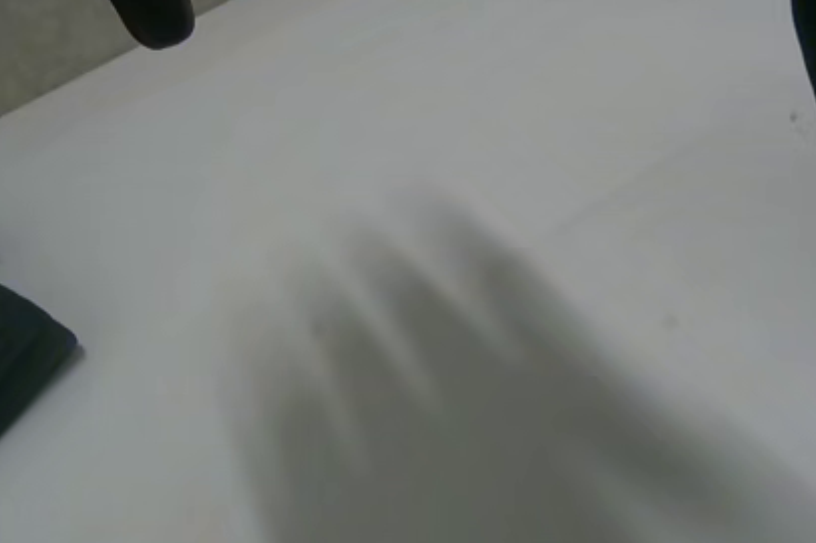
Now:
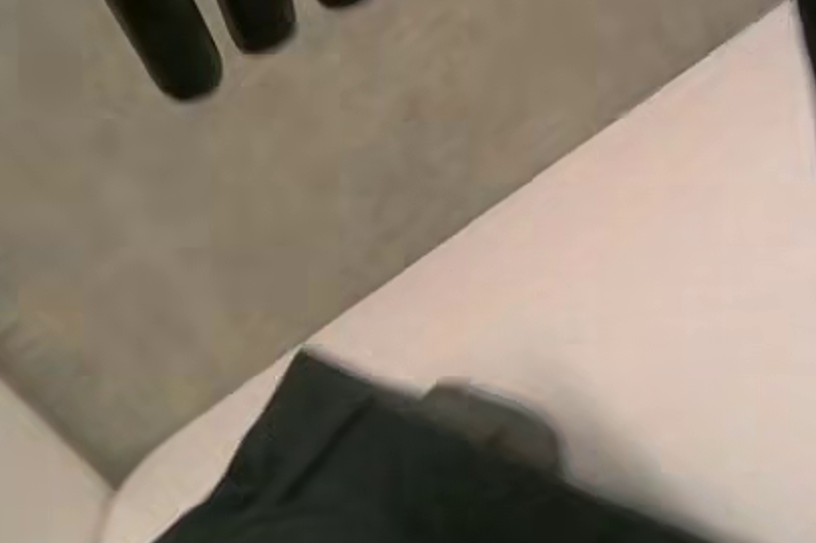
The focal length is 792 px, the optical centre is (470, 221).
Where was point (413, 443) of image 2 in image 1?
out of view
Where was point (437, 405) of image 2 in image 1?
out of view
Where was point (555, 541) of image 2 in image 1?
out of view
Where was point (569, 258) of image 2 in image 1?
[111, 110]
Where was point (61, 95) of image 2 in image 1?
out of view
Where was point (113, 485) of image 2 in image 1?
out of view
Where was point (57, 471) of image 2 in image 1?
out of view
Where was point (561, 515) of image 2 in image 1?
out of view
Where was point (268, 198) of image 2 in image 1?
out of view
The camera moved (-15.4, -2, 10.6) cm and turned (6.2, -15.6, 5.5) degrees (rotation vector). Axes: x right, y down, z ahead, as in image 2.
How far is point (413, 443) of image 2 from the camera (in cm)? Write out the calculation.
Same point in image 1: out of view, so can't triangulate
Depth by eye ≈ 29.3 cm
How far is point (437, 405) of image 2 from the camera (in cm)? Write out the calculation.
Same point in image 1: out of view, so can't triangulate
Depth by eye ≈ 32.0 cm
